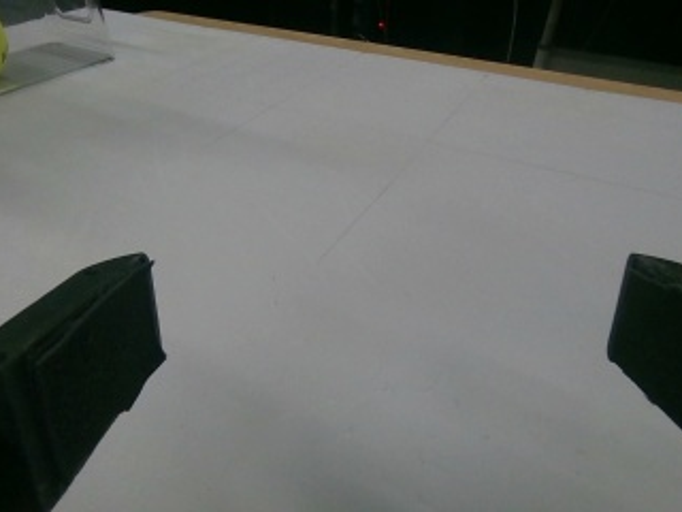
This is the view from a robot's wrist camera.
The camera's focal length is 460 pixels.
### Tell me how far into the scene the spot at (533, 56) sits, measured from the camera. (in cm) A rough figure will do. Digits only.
142

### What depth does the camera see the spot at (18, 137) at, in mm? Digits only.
299

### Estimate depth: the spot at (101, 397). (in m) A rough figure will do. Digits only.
0.07

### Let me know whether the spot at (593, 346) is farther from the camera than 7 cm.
Yes.

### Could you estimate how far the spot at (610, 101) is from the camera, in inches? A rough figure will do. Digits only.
13

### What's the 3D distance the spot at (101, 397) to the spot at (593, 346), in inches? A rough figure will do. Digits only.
6

